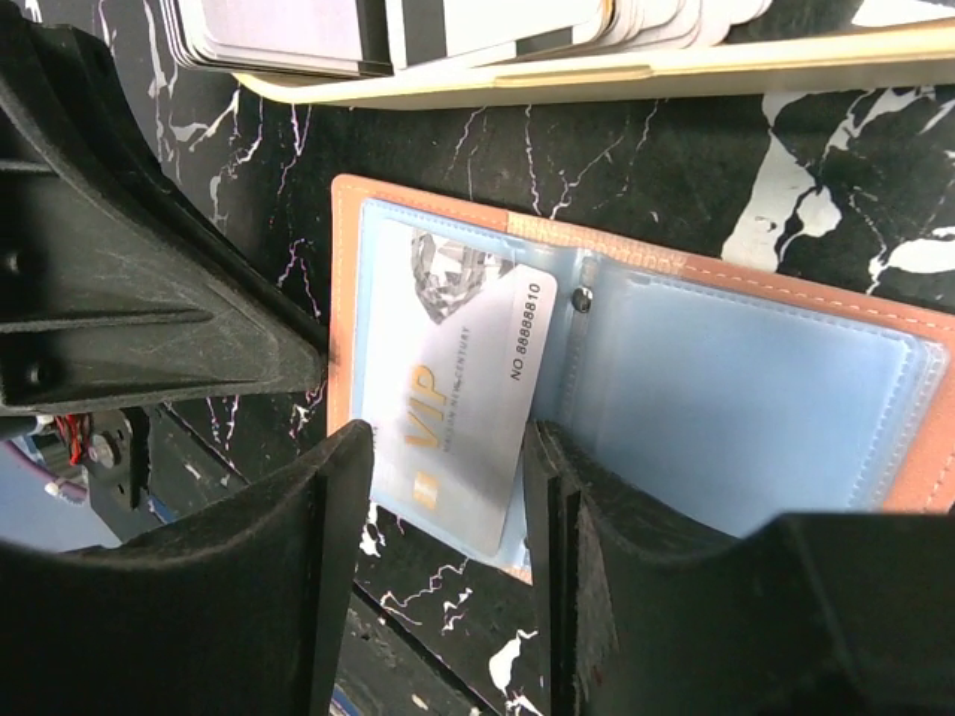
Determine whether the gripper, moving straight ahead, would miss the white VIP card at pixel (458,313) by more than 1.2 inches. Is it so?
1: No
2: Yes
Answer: 1
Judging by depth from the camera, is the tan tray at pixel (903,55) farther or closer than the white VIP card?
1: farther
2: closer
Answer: 2
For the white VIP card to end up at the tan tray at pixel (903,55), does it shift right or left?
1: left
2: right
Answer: 2
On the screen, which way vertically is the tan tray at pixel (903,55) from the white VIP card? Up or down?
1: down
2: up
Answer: 2
